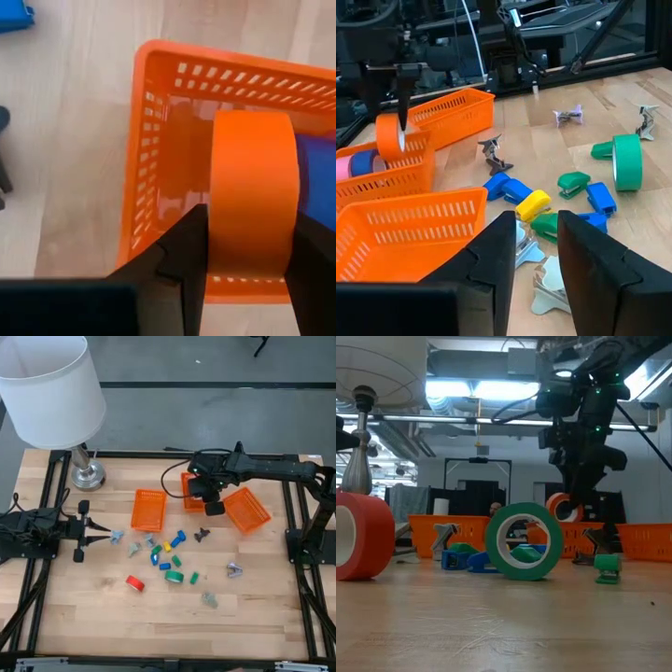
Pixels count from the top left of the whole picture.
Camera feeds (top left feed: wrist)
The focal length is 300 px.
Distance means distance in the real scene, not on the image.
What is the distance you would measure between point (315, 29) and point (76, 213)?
18.6 centimetres

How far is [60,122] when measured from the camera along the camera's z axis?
0.182m

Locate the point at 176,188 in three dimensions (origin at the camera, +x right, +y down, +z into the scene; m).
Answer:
(0.006, 0.012, 0.187)

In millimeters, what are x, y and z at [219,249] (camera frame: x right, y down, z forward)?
(15, 23, 84)

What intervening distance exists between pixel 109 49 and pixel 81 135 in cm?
5.2

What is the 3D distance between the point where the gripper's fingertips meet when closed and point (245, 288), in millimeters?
48

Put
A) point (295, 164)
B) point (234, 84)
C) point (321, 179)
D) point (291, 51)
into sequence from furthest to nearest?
point (291, 51)
point (234, 84)
point (321, 179)
point (295, 164)

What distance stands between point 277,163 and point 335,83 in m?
0.076

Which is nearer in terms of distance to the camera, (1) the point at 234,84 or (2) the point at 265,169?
(2) the point at 265,169

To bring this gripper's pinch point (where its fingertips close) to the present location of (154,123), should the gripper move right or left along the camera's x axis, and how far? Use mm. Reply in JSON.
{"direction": "left", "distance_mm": 35}

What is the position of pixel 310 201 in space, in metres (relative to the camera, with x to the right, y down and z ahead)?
(0.063, 0.015, 0.127)

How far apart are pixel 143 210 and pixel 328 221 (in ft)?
0.288

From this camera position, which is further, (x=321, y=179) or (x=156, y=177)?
(x=156, y=177)

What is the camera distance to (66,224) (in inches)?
7.49

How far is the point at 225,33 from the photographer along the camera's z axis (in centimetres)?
17.7

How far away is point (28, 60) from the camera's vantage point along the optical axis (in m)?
0.177

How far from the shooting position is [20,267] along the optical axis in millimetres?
193

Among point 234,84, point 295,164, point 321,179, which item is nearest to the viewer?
point 295,164

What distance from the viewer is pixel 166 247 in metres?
0.072

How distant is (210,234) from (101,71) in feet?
0.425

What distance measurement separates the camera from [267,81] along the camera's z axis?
13.9cm

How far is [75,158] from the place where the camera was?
0.607 ft

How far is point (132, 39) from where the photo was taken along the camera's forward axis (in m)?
0.177

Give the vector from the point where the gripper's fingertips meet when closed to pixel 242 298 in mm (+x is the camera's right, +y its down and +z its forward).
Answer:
(5, 41, 29)

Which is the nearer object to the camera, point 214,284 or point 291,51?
point 214,284

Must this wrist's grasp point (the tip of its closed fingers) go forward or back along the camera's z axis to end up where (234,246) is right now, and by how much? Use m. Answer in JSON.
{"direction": "back", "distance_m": 0.023}

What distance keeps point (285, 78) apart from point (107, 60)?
0.100 metres
